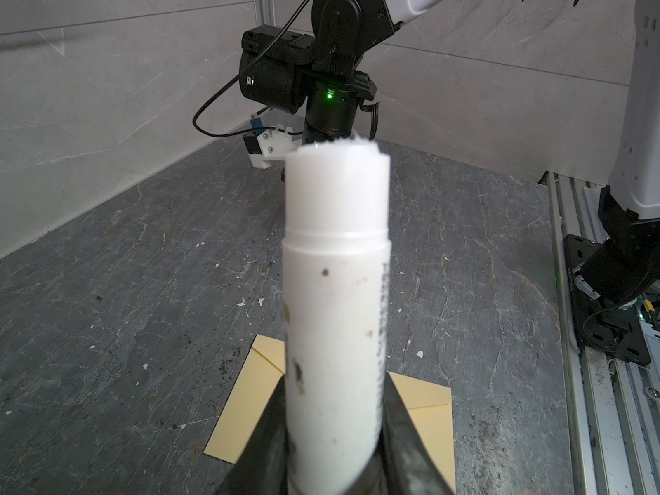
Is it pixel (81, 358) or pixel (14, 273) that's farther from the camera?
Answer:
pixel (14, 273)
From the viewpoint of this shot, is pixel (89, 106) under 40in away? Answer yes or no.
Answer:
yes
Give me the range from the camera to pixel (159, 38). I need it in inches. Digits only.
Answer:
20
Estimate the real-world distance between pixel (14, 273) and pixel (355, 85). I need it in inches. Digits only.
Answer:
19
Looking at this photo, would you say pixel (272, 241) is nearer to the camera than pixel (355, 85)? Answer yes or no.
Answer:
no
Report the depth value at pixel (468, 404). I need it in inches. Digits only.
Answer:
11
